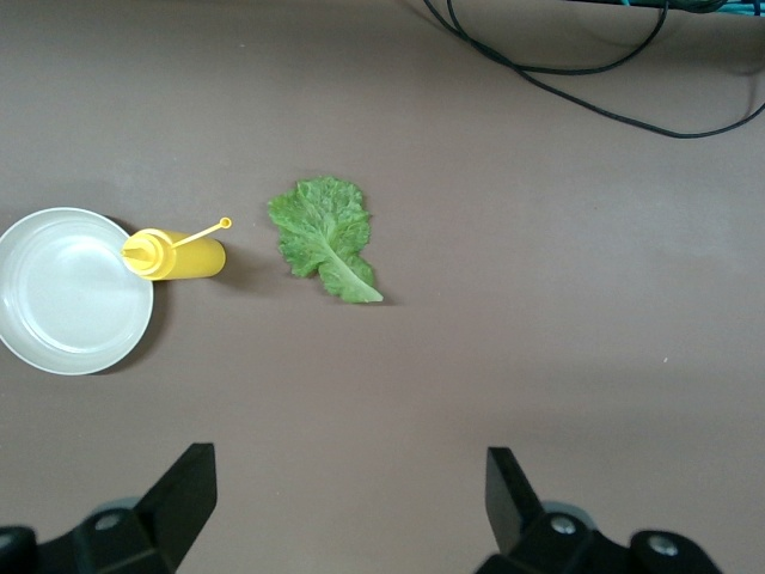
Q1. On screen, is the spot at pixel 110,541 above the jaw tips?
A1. No

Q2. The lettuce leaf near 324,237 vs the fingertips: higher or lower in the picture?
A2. Higher

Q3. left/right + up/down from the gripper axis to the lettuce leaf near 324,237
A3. Left: 5.7 cm, up: 7.5 cm

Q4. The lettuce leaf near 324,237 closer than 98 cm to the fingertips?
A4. Yes

